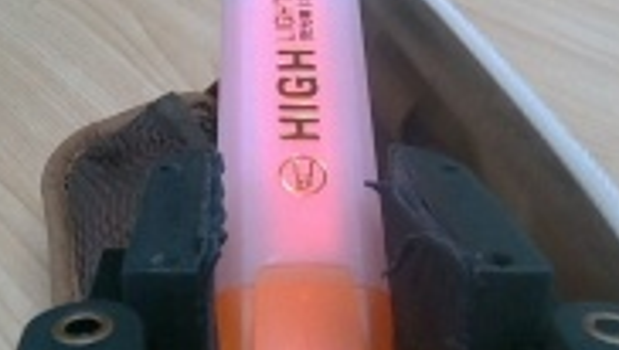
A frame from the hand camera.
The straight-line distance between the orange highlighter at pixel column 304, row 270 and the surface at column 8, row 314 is 19 centimetres.
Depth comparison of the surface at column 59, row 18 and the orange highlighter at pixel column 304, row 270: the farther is the surface at column 59, row 18.
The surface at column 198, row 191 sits 9 centimetres from the camera.
